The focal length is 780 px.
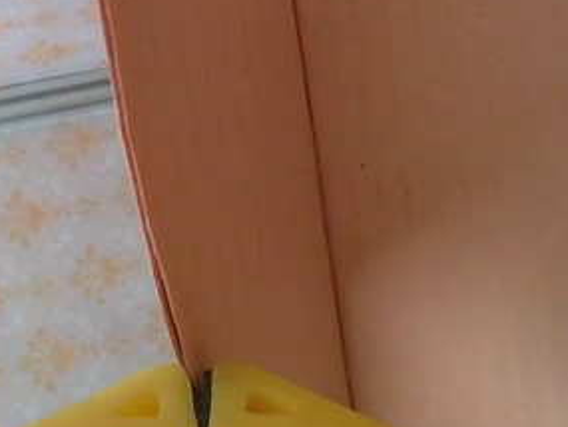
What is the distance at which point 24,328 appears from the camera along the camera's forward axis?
75.6cm

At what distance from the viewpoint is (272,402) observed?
0.084m

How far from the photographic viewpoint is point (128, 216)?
2.627 feet

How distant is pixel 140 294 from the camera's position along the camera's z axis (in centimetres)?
78.4

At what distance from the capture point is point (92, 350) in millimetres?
763

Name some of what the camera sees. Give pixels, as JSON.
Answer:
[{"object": "paper box", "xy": [222, 36]}]
